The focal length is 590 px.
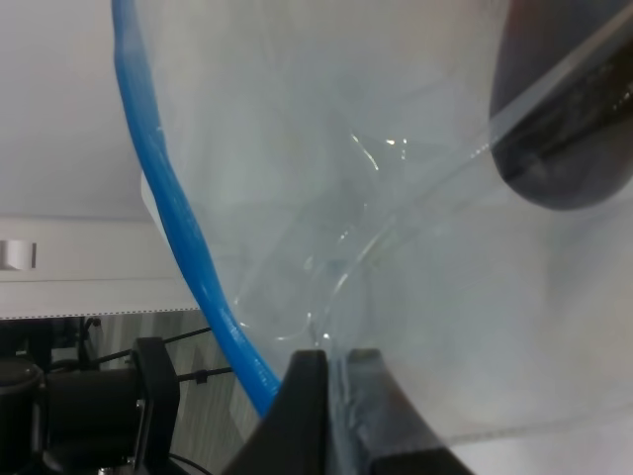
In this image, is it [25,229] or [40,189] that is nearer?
[40,189]

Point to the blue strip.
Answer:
(187, 248)

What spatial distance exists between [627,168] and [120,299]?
159.3 cm

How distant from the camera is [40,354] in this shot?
6.777 meters

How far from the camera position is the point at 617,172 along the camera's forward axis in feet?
0.707

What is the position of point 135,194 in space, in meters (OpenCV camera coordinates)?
(-0.303, -0.079, 1.012)

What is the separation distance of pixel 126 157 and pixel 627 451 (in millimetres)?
878

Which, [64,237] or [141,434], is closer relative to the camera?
[141,434]

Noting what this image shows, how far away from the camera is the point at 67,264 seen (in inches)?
60.72

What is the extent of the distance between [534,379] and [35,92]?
82.9 cm

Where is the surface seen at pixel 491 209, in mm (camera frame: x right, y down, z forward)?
(81, -15, 273)

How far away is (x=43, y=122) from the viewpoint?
0.890 m

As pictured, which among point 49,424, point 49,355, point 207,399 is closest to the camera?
point 49,424

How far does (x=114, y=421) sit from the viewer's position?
0.592 metres

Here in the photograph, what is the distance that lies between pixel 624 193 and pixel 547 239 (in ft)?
0.128

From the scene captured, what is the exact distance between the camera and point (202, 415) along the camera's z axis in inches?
125.69

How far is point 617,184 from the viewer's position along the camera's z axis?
21.8 cm

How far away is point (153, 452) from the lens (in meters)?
0.612
